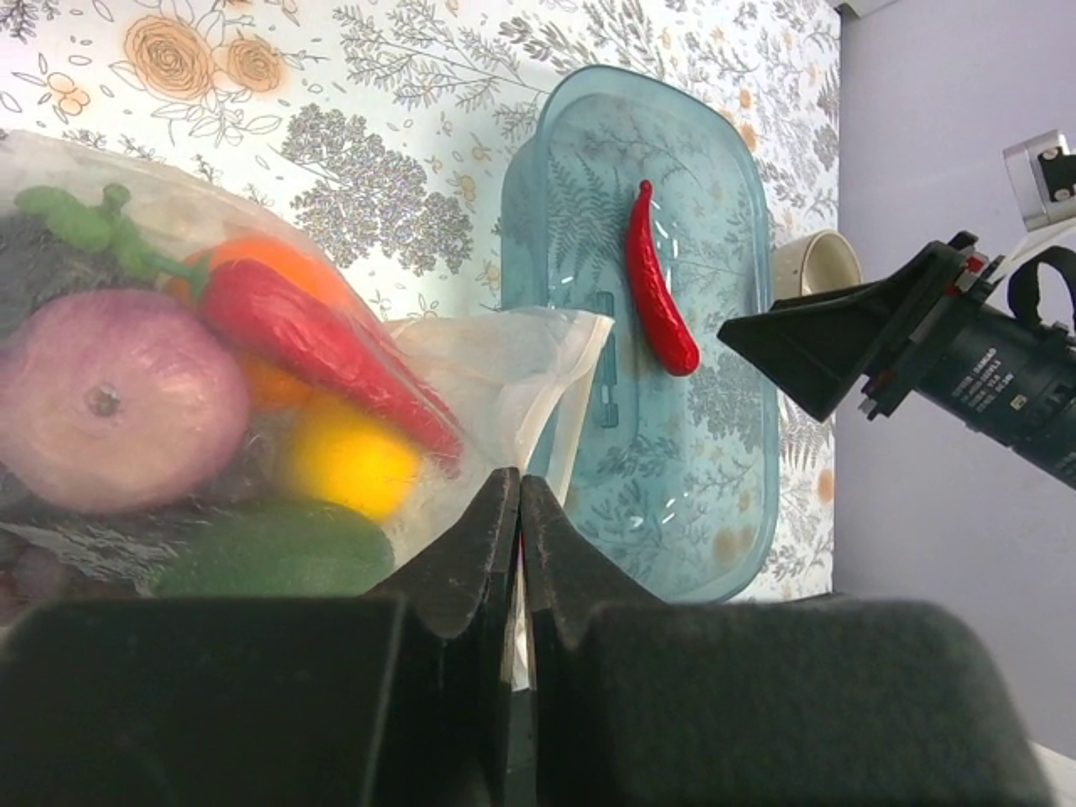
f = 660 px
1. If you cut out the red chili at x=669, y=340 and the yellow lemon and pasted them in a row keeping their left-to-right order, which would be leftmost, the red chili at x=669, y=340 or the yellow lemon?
The yellow lemon
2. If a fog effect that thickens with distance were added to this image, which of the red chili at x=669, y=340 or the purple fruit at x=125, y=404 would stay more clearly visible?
The purple fruit
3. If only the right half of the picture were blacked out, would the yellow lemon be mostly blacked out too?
No
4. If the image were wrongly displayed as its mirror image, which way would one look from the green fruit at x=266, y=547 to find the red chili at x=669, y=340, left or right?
Left
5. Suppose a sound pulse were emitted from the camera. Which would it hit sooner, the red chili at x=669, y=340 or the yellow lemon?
The yellow lemon
